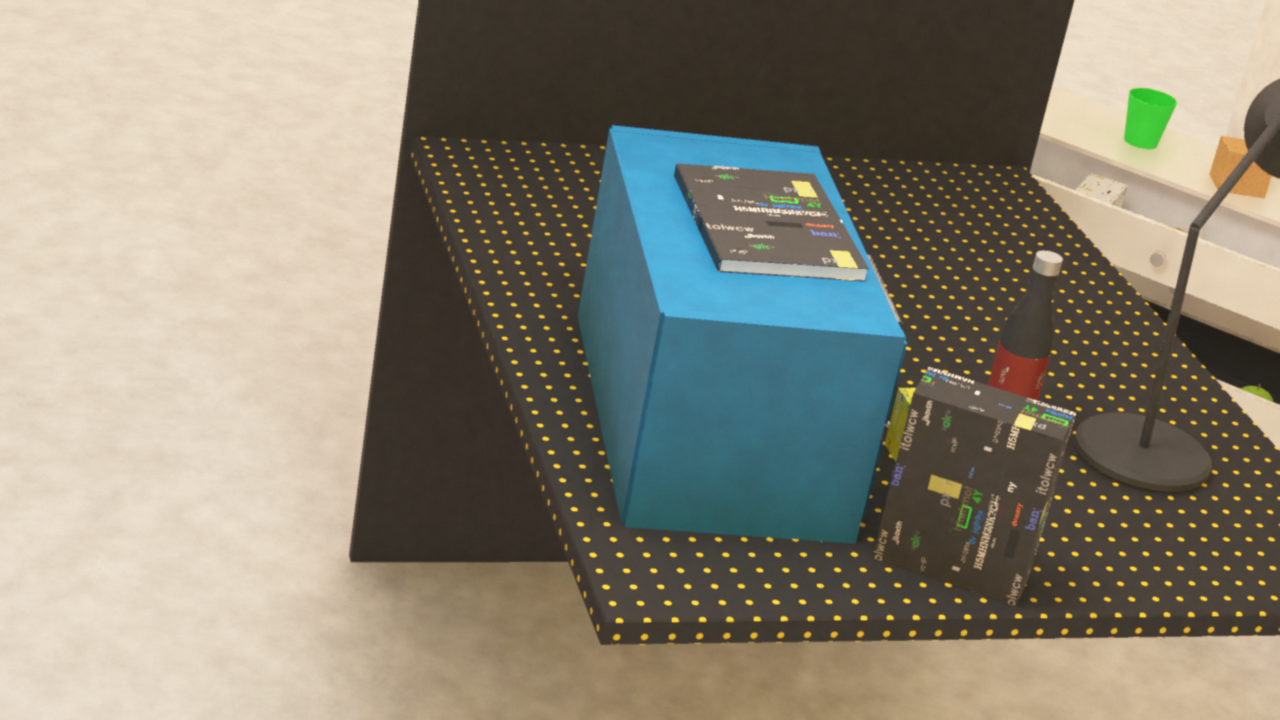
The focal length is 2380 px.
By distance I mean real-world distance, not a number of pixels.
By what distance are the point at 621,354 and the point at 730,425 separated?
18.8cm

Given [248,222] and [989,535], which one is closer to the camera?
[989,535]

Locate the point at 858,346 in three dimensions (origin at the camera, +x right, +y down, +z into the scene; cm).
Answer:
(22.1, -1.4, 240.3)

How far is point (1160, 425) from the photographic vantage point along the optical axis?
2836 millimetres

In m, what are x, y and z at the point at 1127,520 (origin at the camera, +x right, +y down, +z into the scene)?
(0.545, 0.179, 2.658)

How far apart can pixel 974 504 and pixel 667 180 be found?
0.519 m

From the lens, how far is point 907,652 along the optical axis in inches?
143.13

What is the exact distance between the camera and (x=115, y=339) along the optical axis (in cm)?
408.8

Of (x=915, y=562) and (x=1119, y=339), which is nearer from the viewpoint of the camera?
(x=915, y=562)

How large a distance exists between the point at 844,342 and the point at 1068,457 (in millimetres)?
488

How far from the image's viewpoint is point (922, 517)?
245.8cm

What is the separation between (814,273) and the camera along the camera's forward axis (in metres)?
2.493

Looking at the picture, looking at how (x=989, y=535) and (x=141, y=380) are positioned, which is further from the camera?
(x=141, y=380)

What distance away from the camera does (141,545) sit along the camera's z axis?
3.554 metres

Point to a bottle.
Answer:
(1028,333)

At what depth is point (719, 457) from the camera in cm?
244.7

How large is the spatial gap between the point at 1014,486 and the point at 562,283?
29.78 inches

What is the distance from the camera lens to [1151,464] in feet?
9.008
